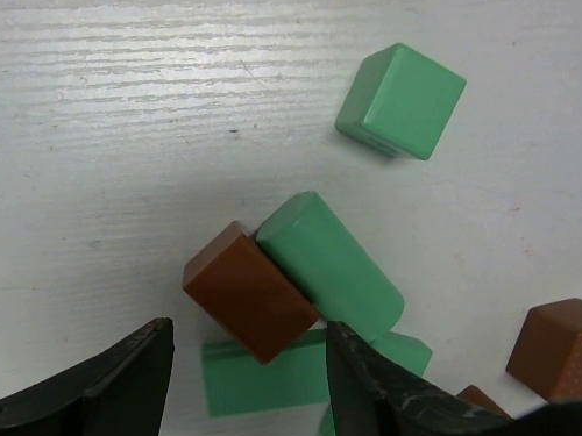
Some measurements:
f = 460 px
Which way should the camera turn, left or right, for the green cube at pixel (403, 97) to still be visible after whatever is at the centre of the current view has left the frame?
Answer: right
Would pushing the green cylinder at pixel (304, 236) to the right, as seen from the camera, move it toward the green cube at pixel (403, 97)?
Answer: yes
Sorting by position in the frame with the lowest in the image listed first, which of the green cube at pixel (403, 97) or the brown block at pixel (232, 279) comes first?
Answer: the brown block
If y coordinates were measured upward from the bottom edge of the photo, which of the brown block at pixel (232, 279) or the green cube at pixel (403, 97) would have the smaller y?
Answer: the brown block
